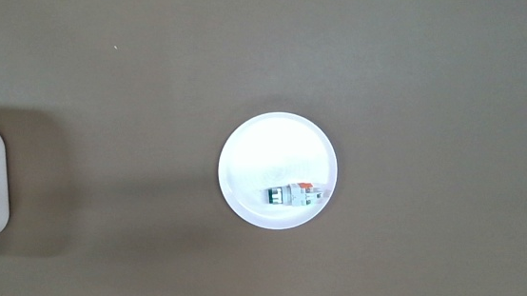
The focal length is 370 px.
**Question:** would the plate be more than 27 cm across
A: No
B: Yes
**Answer:** A

